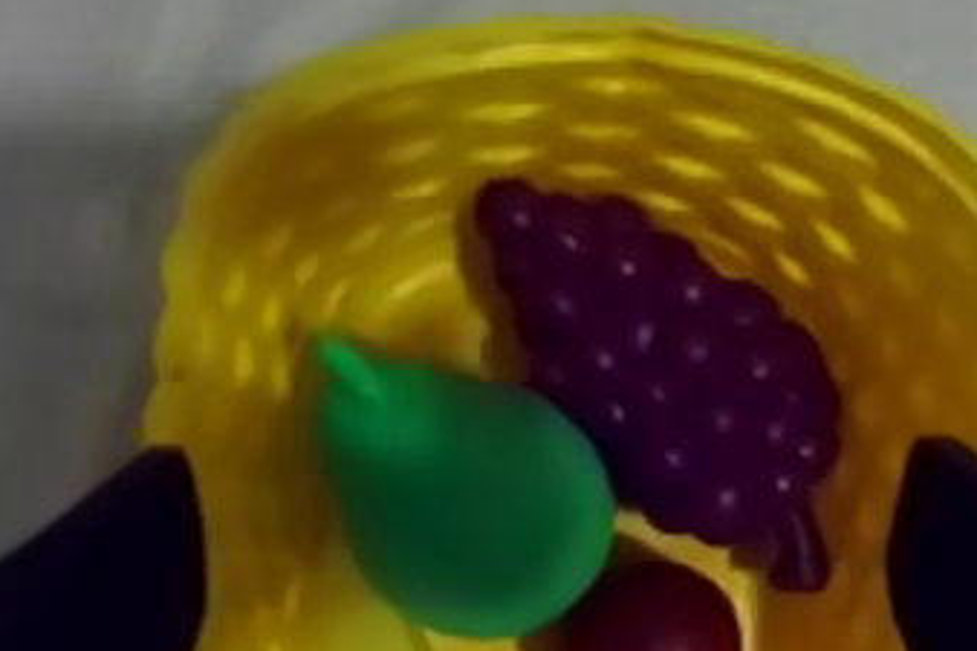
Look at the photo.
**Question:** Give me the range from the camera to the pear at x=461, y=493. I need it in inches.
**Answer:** 10.3

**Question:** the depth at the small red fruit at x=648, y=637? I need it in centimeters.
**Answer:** 25.9

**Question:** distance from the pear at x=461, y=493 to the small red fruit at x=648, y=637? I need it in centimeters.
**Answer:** 5.9

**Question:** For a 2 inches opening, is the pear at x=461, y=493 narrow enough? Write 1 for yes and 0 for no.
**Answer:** 0

